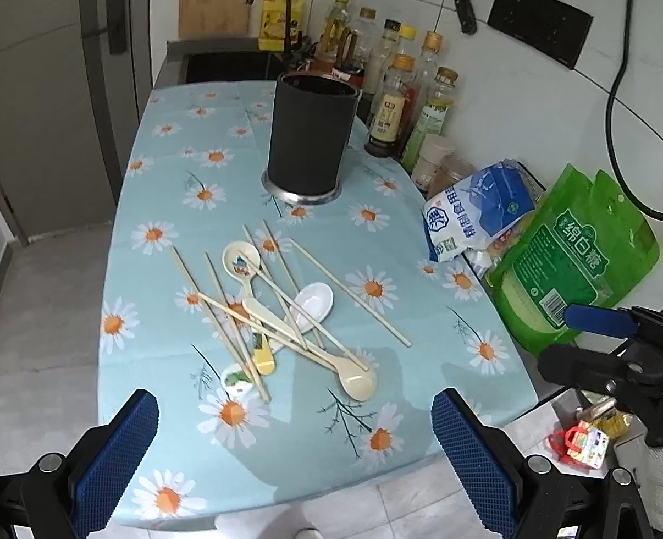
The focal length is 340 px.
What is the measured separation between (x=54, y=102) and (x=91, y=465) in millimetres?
1545

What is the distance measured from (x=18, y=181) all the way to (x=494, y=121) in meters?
1.82

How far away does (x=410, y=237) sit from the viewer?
18.55 inches

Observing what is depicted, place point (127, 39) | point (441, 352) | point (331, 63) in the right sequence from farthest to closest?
point (127, 39) > point (331, 63) > point (441, 352)

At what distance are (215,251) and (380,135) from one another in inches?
14.52

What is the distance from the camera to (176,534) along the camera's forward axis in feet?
2.44

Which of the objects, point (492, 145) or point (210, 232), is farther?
point (492, 145)

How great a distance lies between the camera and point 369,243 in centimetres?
44.5

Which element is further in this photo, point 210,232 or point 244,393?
point 210,232

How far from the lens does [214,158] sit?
0.51 metres

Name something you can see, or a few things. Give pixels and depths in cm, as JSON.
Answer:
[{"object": "patterned spoon", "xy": [238, 265], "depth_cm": 37.3}, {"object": "blue-and-white bag", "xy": [479, 212], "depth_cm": 43.9}, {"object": "white ceramic spoon", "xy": [314, 302], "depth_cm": 33.8}, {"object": "dark cylindrical holder", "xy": [311, 135], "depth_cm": 39.8}, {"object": "green bag", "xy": [572, 261], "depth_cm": 32.3}, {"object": "cream spoon", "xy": [355, 382], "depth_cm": 29.7}]

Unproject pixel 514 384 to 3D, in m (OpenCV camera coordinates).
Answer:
(0.221, 0.130, 0.346)

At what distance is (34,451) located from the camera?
0.74 meters

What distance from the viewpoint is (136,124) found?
1170mm

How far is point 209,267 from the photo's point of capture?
363 millimetres

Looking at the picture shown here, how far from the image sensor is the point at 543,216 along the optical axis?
1.170 ft

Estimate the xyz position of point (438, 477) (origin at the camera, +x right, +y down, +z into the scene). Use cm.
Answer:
(41.7, 75.5, 104.6)

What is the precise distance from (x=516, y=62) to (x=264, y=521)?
128.9 centimetres
